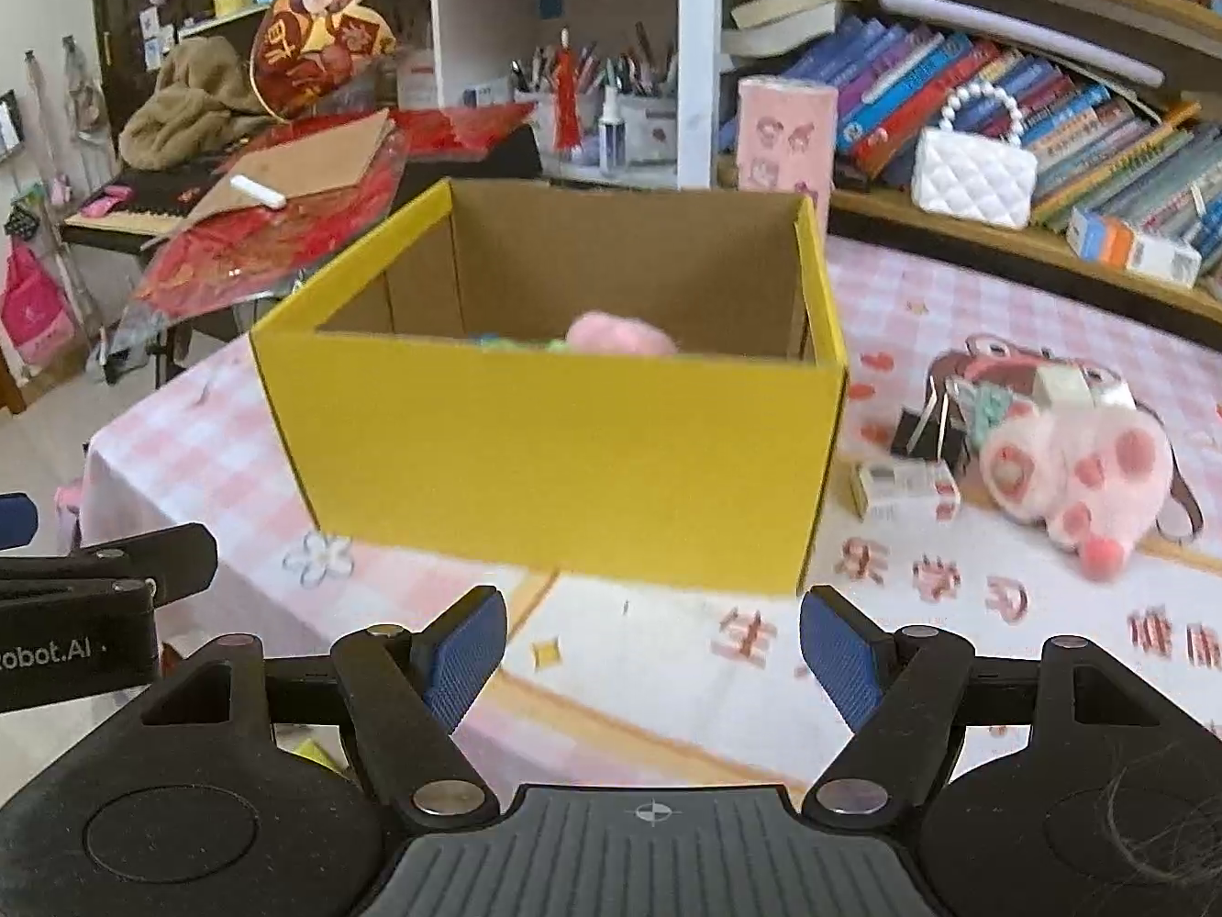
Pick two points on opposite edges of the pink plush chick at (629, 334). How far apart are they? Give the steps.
True size ≈ 5.8 cm
Edges: (569, 331), (668, 336)
Size in pixels = √((668 - 569)² + (336 - 331)²) = 99 px
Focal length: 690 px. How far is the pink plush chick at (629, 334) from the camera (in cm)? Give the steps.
Distance = focal length × true size / size in pixels = 690 × 5.8 / 99 = 40.4 cm
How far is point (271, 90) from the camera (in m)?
0.81
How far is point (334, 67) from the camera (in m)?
0.80
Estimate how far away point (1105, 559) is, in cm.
28.2
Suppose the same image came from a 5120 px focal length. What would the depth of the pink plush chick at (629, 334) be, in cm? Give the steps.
Distance = focal length × true size / size in pixels = 5120 × 5.8 / 99 = 300.0 cm
